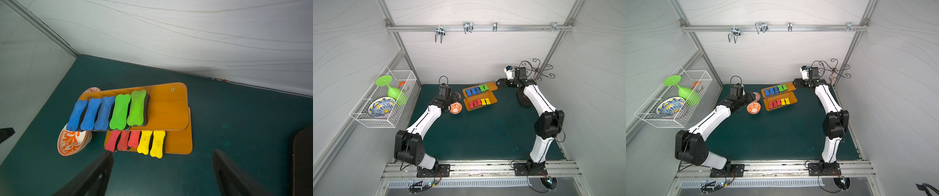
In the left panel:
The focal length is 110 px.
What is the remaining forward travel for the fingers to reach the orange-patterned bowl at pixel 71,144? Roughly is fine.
21 centimeters
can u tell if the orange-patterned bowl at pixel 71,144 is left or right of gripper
Left
